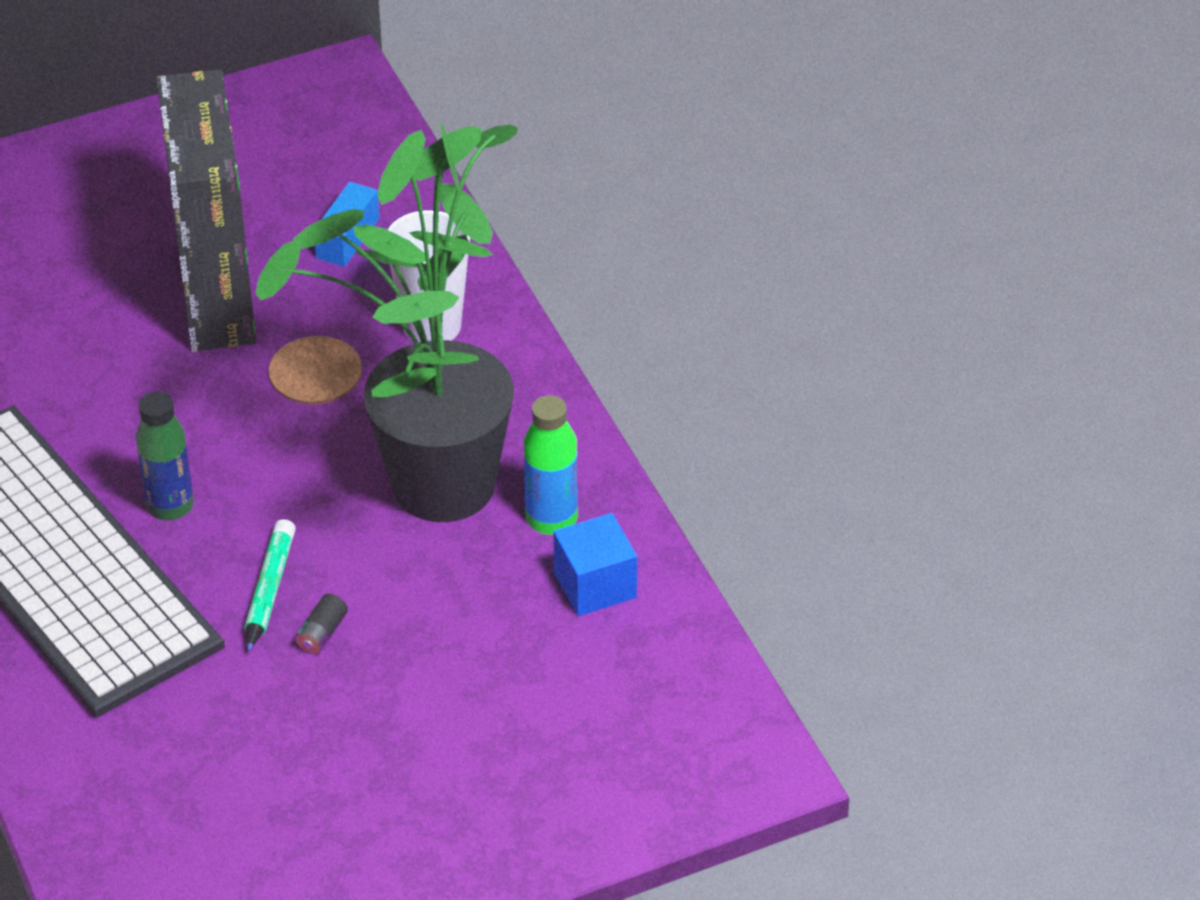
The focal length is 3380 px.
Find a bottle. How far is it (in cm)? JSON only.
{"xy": [163, 459], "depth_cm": 297.5}
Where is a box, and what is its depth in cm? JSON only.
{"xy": [207, 209], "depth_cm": 305.6}
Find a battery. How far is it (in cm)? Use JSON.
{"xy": [321, 623], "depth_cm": 291.4}
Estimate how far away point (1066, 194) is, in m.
4.270
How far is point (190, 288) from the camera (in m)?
3.121
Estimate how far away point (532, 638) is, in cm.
293.5
